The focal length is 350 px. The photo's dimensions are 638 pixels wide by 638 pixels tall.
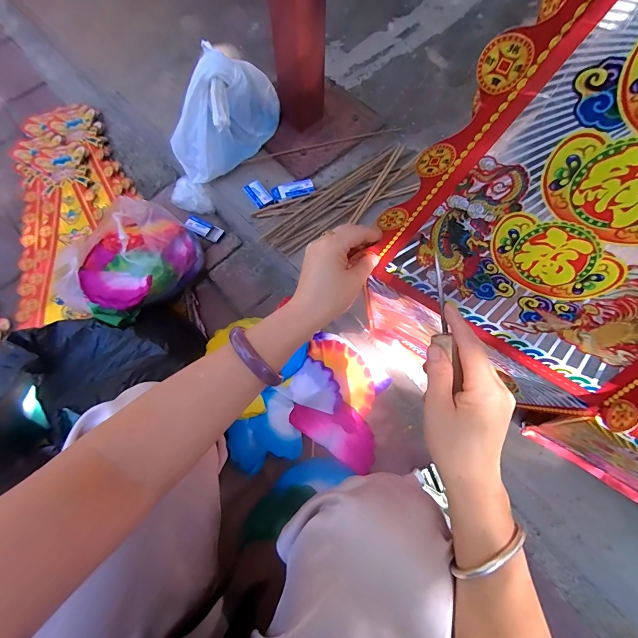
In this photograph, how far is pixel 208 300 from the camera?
0.81 m

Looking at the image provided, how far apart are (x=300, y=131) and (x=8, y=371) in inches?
29.31

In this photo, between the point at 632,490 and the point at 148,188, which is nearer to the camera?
the point at 632,490

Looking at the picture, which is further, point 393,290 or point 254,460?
point 254,460

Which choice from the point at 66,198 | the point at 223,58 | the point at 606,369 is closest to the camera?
the point at 606,369

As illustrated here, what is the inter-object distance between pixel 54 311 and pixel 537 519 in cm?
106.4

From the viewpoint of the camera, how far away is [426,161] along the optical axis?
26.4 centimetres

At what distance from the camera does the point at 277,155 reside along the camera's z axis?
0.80m

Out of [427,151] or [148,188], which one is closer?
[427,151]

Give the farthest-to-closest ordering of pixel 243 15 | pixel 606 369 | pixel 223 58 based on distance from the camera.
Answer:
pixel 243 15 > pixel 223 58 > pixel 606 369

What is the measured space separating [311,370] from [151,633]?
450mm

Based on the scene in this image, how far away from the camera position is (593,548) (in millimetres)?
528

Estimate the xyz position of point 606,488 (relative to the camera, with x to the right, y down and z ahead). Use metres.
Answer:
(0.459, 0.270, 0.558)

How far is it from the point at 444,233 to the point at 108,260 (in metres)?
0.69

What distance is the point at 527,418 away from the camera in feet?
1.89

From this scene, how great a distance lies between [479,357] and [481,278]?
10.1 centimetres

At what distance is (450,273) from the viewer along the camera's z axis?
0.36 metres

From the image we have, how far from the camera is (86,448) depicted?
267 millimetres

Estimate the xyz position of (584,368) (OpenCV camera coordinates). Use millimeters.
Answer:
(260, 49, 342)

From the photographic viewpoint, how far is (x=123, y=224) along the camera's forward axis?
0.71 meters

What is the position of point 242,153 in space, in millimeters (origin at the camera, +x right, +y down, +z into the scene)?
(-175, -380, 802)

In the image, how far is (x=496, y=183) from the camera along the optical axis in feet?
0.90

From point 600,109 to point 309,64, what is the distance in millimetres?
643
